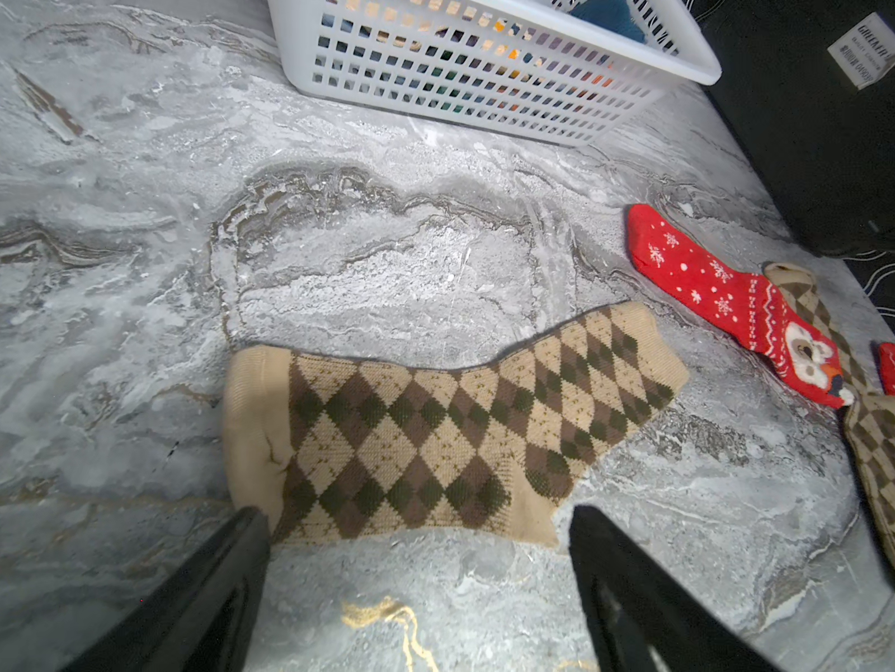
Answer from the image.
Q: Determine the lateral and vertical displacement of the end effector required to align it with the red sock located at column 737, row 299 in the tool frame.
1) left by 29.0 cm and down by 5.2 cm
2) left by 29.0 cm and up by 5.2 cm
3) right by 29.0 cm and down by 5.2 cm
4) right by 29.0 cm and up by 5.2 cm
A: 3
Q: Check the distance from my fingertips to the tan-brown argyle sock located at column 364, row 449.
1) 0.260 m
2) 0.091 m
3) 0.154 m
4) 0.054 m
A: 2
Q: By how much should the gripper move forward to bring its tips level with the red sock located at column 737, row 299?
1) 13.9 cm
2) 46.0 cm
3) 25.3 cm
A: 3
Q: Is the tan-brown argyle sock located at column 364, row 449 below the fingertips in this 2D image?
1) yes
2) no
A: 2
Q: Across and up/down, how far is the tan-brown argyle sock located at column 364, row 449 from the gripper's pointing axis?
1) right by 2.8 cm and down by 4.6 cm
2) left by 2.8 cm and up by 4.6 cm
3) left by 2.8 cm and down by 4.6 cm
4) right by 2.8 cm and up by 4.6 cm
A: 3
